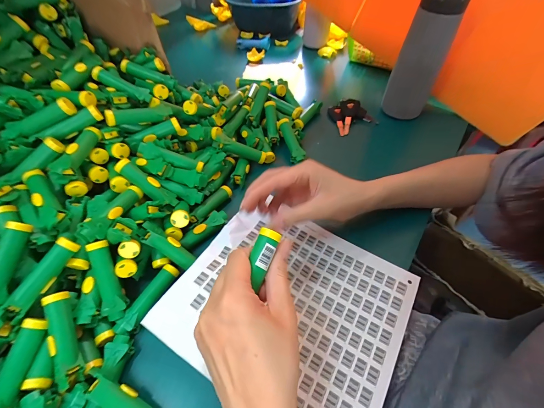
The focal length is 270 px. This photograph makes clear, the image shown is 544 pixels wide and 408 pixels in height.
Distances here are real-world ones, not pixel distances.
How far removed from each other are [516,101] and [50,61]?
32.27 inches

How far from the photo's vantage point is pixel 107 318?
0.27 meters

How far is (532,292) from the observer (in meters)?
0.74

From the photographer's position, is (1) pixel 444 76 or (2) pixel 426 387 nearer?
(2) pixel 426 387

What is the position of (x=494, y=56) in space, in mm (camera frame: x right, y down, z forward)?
(399, -265, 482)

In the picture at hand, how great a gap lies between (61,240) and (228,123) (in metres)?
0.28

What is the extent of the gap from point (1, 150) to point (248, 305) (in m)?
0.34

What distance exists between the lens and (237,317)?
18.0 centimetres

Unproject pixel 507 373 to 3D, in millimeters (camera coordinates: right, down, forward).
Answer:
(221, 158, 252)

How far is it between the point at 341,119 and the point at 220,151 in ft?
0.78

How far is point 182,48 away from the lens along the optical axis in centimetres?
84.6

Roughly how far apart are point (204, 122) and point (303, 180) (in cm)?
21.6

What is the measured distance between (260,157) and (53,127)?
0.26 m

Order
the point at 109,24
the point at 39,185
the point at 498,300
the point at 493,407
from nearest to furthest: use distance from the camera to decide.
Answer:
the point at 493,407
the point at 39,185
the point at 109,24
the point at 498,300

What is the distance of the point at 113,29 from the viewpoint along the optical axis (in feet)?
1.45

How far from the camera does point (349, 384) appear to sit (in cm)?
25.6

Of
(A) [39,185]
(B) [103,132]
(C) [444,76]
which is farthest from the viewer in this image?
(C) [444,76]

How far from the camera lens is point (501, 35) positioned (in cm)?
44.6

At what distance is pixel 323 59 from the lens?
2.183ft

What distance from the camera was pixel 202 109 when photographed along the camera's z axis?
424 millimetres

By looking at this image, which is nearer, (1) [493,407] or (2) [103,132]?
(1) [493,407]

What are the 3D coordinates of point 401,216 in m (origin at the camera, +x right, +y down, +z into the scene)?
(0.176, 0.017, 0.366)

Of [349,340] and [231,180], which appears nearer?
[349,340]
